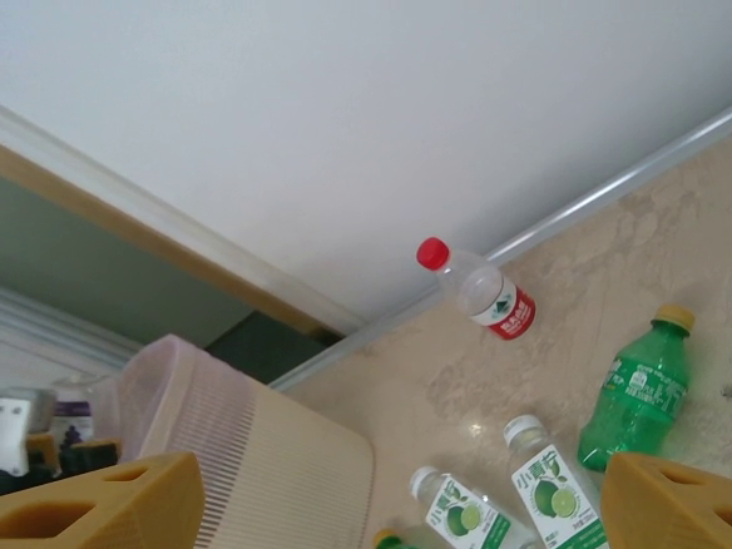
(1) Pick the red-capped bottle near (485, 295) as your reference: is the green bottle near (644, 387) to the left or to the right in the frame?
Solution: right
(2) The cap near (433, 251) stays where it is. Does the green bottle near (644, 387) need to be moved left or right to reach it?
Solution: left
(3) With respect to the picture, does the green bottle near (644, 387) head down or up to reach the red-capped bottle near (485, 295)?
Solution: up
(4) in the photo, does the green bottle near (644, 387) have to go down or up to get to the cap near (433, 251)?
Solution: up
